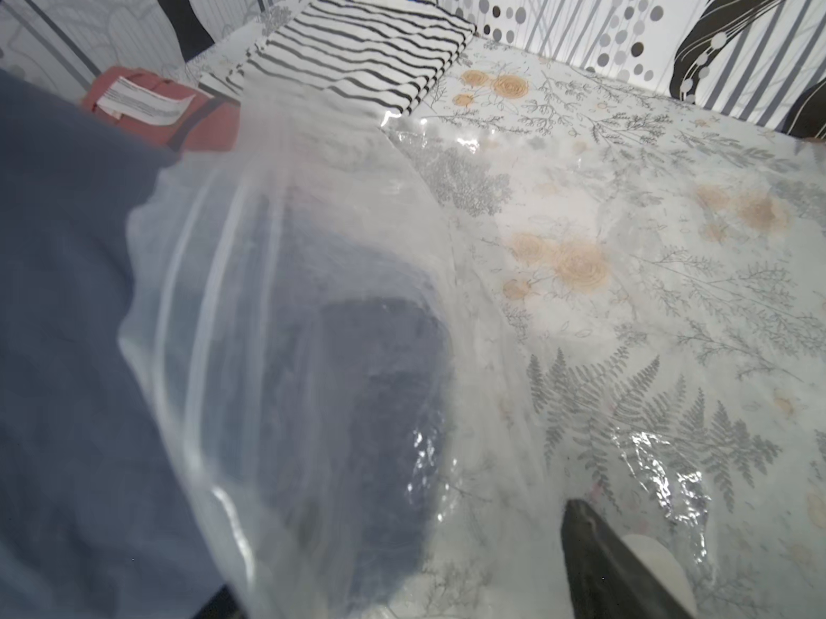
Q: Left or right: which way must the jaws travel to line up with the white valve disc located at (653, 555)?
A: Right.
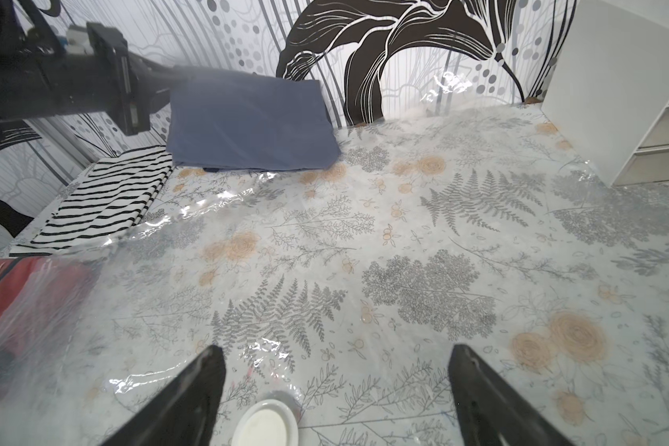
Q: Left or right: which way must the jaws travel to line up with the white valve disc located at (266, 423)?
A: Left.
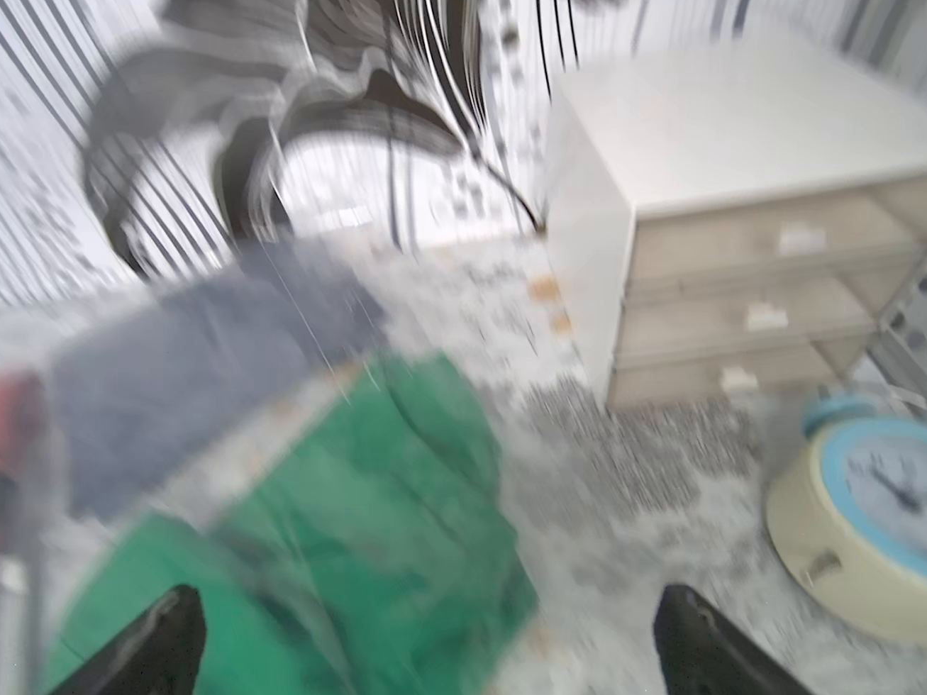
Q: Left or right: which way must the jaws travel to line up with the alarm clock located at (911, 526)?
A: Right.
